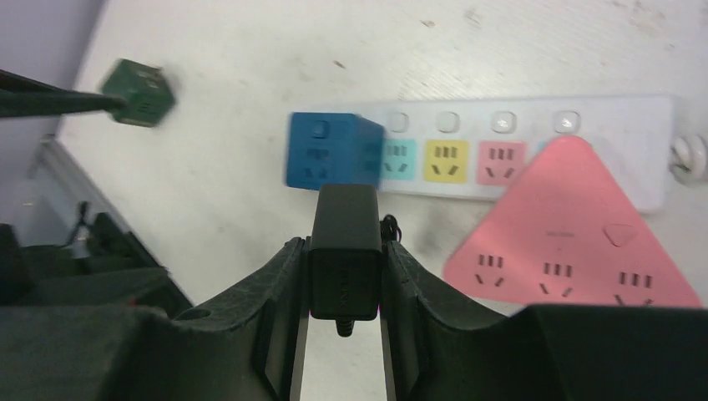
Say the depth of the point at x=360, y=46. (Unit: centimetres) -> Estimated at 35.3 centimetres.
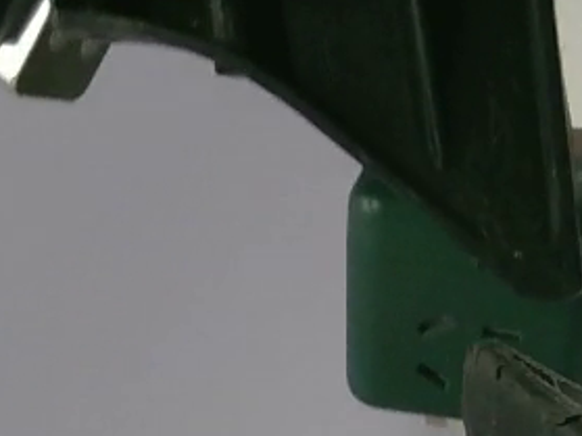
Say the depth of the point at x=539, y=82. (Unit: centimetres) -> Estimated at 17.4 centimetres.
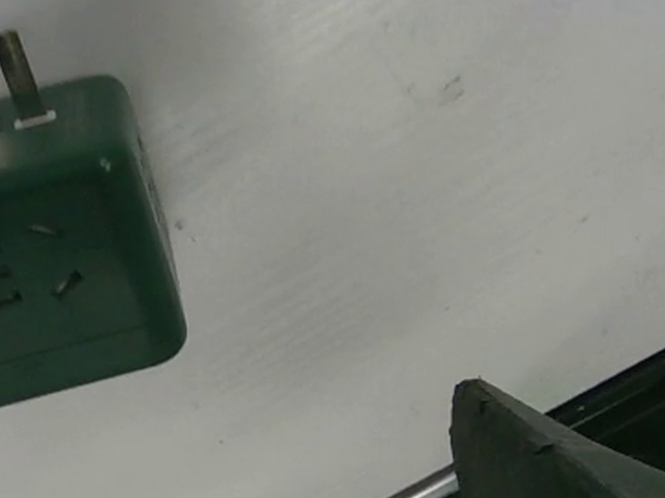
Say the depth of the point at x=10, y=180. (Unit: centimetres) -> Estimated at 15.7 centimetres.
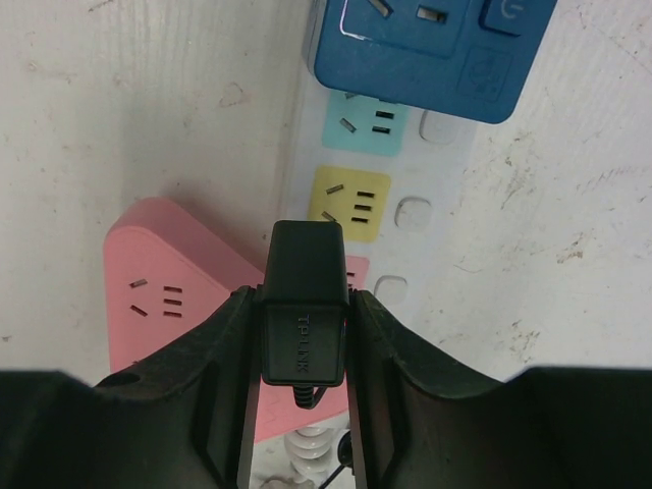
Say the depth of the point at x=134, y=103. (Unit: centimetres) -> Estimated at 19.8 centimetres.
